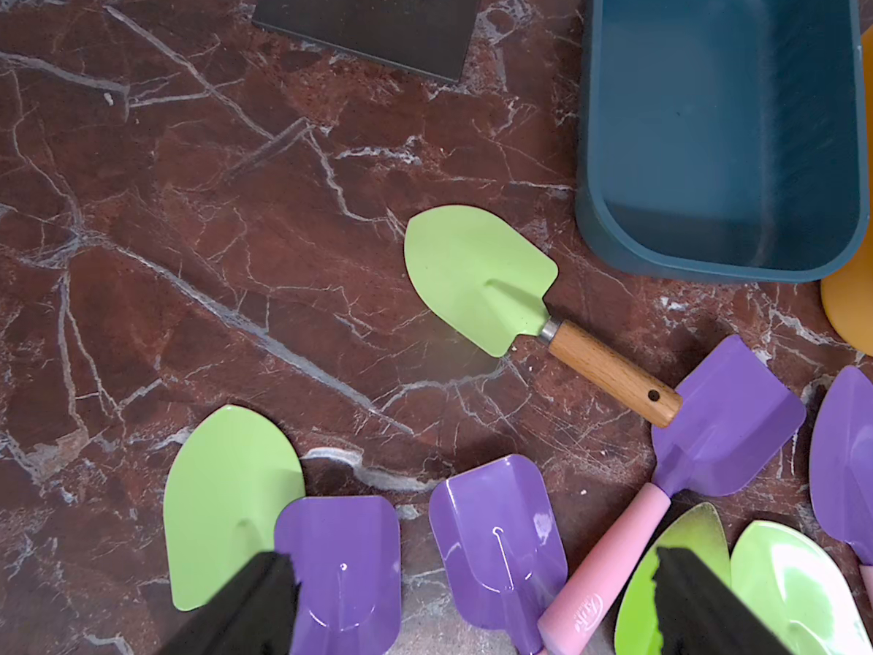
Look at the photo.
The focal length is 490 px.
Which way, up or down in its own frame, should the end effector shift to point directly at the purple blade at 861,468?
To aim directly at the purple blade at 861,468, the end effector must shift, in its own frame, down.
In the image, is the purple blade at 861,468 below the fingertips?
No.
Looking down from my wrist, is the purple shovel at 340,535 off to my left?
Yes
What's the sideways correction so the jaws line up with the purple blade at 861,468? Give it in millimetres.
252 mm to the right or so.
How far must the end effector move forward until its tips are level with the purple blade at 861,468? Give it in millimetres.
Close to 173 mm.
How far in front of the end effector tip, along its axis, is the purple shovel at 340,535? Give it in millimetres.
123 mm from the fingertips.
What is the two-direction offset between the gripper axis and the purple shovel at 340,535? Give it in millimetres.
It's 72 mm to the left and 142 mm down in the gripper's frame.
